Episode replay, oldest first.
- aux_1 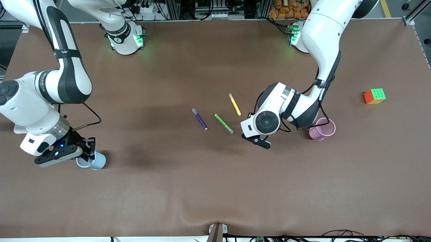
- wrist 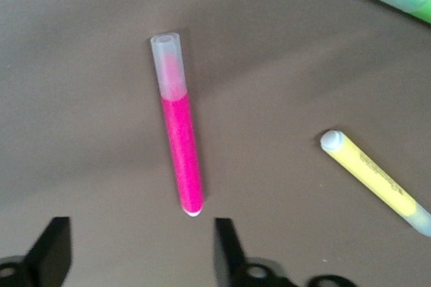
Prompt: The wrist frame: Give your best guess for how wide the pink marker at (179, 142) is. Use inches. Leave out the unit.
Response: 0.6

